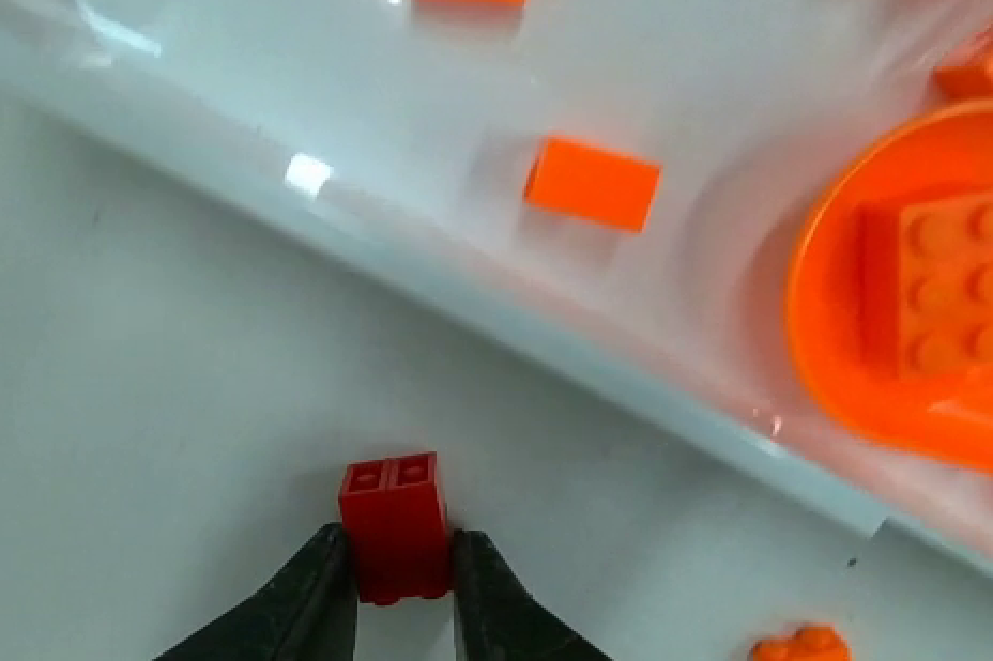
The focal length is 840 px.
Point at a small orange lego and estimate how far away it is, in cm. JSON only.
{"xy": [816, 655], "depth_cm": 14.9}
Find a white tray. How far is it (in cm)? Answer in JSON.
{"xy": [268, 67], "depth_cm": 12.3}
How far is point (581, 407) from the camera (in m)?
0.143
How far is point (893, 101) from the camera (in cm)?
12.2
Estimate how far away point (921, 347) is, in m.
0.112
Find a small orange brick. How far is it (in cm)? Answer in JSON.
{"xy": [938, 262], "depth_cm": 11.0}
